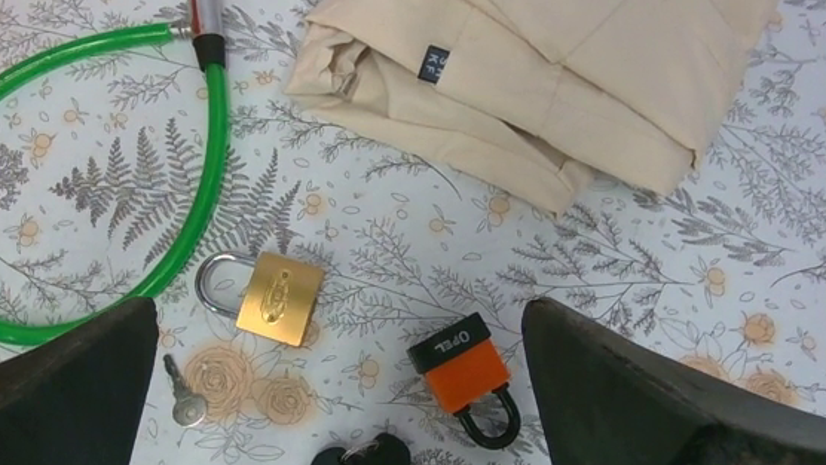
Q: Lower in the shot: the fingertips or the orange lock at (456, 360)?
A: the orange lock at (456, 360)
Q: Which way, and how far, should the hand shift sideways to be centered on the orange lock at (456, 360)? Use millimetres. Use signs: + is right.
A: 63
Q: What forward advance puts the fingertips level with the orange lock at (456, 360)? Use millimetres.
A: 92
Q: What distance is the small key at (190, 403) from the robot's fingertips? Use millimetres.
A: 249
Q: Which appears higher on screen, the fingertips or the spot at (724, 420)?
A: the fingertips
